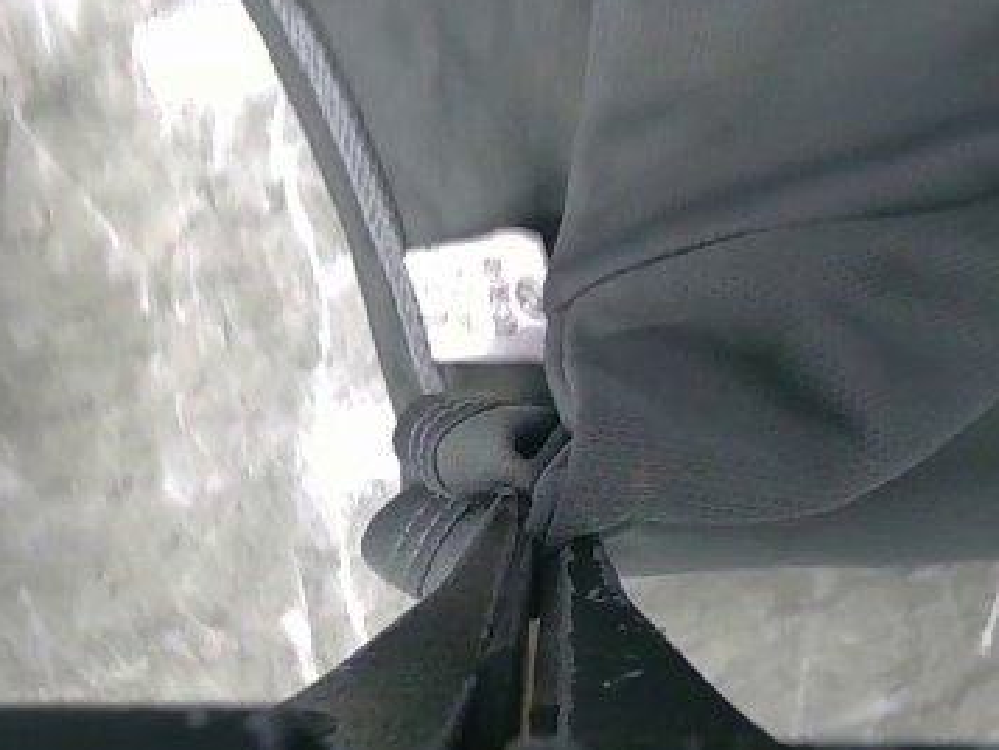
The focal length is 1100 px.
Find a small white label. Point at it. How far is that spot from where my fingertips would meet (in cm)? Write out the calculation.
Where the fingertips would meet: pixel (551, 526), depth ≈ 14.9 cm
Small white label: pixel (477, 284), depth ≈ 19.1 cm
Forward = object depth - fingertip depth = 19.1 - 14.9 = 4.2 cm
Right of the fingertips ≈ -1.5 cm
Down from the fingertips ≈ -3.7 cm
Total distance = sqrt(forward^2 + right^2 + down^2) = sqrt(4.2^2 + (-1.5)^2 + (-3.7)^2) = 5.8 cm
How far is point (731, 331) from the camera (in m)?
0.169
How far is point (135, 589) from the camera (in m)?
0.228
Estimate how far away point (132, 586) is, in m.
0.228
